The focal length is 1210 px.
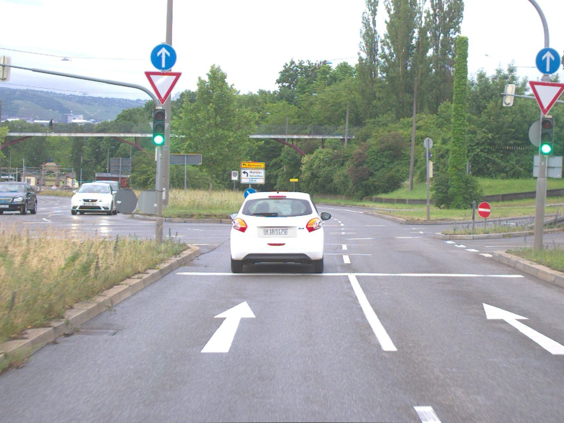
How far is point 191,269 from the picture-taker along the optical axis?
22.5 m

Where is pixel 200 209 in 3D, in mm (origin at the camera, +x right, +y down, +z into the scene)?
(-3364, -94, 49510)

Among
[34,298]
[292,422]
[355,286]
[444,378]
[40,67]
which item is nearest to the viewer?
[292,422]

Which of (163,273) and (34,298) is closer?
(34,298)

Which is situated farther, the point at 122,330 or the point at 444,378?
the point at 122,330

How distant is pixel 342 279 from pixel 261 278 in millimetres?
1364

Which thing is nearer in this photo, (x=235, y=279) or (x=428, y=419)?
(x=428, y=419)

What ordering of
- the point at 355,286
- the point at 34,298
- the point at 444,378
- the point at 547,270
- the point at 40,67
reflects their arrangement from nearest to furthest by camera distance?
the point at 444,378 → the point at 34,298 → the point at 355,286 → the point at 547,270 → the point at 40,67

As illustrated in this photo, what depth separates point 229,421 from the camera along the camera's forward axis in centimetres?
807

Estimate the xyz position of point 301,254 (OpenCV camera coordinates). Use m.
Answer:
(0.32, 0.72, 20.51)

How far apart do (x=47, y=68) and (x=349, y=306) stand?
1371 inches

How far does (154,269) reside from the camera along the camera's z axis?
1979 centimetres

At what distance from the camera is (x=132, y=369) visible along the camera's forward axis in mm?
10312

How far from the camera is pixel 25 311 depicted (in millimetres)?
11328

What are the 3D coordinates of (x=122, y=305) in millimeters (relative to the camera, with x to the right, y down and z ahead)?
(-2040, 1193, 15495)

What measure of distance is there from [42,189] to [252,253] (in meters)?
32.8

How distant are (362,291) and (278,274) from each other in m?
3.71

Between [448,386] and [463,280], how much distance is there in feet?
35.6

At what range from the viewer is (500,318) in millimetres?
14488

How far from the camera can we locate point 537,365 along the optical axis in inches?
417

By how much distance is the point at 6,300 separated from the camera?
10.9m

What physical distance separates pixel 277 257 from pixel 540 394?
1157 cm

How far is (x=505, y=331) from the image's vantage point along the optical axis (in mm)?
12999
